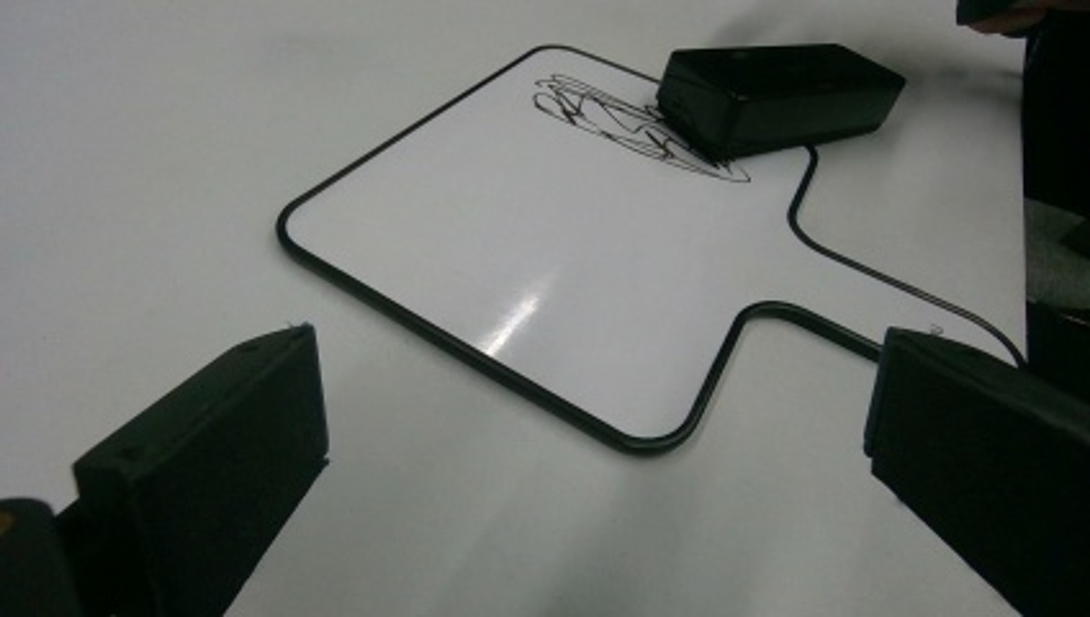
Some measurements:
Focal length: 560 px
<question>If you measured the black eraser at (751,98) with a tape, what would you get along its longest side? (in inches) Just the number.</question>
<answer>4.8</answer>
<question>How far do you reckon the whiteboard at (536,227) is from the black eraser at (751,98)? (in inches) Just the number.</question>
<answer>4.3</answer>
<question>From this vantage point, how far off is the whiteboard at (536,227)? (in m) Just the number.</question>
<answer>0.217</answer>
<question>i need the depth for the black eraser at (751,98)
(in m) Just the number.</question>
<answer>0.237</answer>
